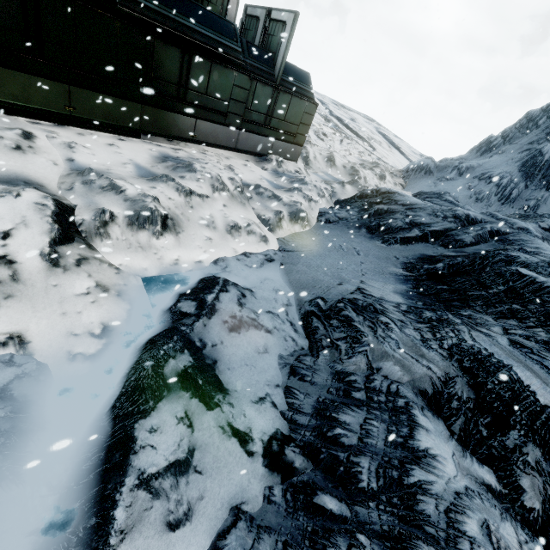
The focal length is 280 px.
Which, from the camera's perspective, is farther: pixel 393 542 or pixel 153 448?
pixel 153 448

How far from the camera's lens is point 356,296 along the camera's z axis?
248 inches

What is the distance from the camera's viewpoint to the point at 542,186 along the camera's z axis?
708 inches

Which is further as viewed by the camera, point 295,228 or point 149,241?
point 295,228

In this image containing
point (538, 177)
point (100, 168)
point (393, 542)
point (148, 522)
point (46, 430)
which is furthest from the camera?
point (538, 177)

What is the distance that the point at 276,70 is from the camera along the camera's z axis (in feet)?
35.0

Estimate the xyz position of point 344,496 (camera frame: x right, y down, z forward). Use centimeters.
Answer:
(72, 231, 287)

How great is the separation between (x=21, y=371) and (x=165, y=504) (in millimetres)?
2407

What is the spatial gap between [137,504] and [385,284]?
632 centimetres

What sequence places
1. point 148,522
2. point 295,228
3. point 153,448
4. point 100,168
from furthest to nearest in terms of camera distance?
point 295,228 → point 100,168 → point 153,448 → point 148,522

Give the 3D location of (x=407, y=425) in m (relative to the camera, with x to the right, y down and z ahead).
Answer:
(1.61, 1.83, 3.33)

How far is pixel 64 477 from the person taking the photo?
2.90 m

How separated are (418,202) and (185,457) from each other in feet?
39.6

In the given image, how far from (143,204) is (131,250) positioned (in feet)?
3.28

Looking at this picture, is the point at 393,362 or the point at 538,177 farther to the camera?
the point at 538,177

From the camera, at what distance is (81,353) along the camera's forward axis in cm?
385

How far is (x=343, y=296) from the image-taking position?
248 inches

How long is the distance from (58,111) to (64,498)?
29.5 feet

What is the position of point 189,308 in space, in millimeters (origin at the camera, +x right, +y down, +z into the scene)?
(-1489, 591, 4789)

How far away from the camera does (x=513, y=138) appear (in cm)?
2211

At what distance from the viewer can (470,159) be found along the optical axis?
2395 centimetres

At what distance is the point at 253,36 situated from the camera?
37.6ft

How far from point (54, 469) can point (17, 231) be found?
343 centimetres
